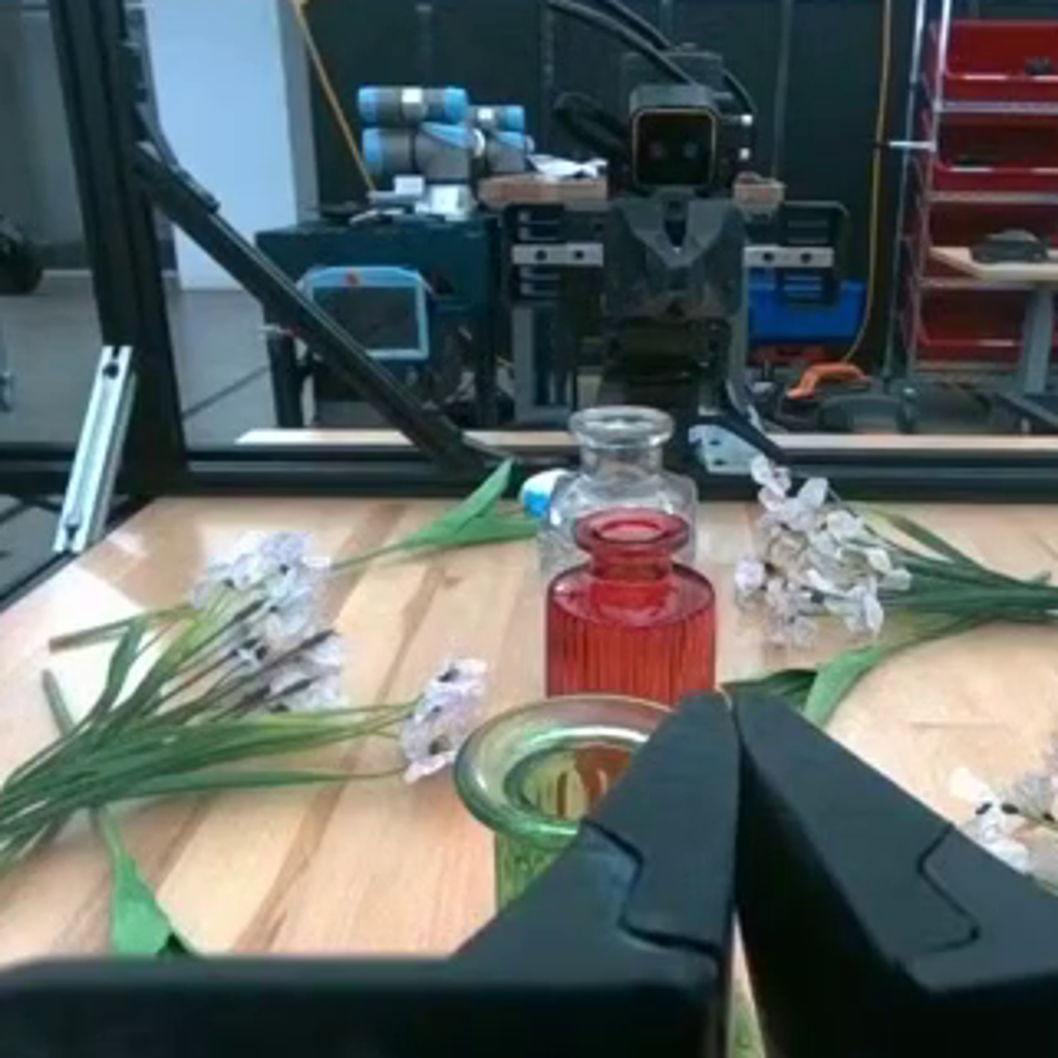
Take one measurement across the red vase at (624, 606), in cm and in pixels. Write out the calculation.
True size ≈ 4.8 cm
Edges: (548, 606), (713, 606)
Size in pixels = 713 - 548 = 165 px
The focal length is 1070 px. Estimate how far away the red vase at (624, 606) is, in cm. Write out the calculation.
Distance from the camera = focal length × true size / size in pixels = 1070 × 4.8 / 165 = 31.1 cm
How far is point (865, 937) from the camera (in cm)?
6.3
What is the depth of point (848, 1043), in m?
0.067
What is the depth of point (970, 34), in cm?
377.6
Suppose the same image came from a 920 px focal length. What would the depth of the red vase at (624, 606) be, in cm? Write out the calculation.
Distance from the camera = focal length × true size / size in pixels = 920 × 4.8 / 165 = 26.8 cm
